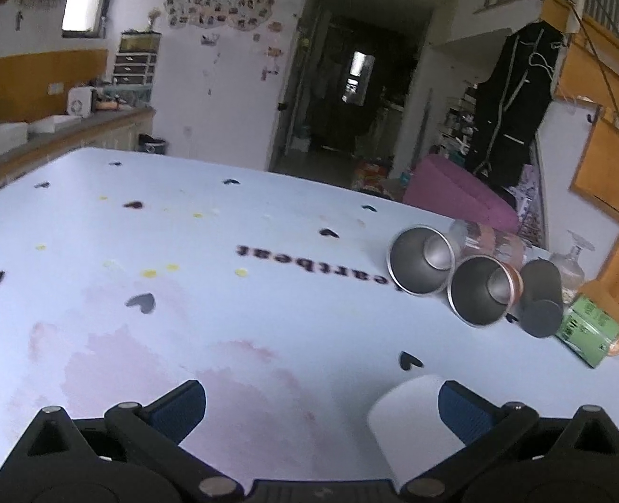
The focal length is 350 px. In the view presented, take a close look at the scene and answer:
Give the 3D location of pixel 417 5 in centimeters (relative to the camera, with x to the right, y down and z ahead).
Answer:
(91.2, -224.6, 249.6)

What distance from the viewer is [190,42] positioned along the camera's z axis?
7.840 feet

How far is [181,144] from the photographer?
9.160 ft

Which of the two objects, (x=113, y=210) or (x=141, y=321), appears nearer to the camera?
(x=141, y=321)

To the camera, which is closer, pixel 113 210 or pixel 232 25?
pixel 113 210

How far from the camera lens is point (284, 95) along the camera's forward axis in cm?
270.8

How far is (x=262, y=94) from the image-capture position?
260.9cm

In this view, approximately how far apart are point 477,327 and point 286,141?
3.525 m

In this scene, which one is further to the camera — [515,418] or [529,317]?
[529,317]

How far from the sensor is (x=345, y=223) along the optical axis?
0.552 m

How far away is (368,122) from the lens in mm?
4328

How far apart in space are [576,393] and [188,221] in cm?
52.9

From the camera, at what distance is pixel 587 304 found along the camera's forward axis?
35.4cm

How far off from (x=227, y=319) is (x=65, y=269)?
7.43 inches

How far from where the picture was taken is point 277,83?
256.6 centimetres

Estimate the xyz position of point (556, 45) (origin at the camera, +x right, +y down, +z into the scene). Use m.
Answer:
(0.746, -0.686, 0.762)

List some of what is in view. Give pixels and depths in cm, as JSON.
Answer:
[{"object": "dark cup", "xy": [542, 297], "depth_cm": 37.0}, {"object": "counter", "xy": [39, 141], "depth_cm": 141.7}, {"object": "green can", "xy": [590, 330], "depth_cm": 33.4}, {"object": "orange-banded steel cup", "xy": [484, 290], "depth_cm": 37.0}]

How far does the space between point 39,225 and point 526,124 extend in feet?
4.045
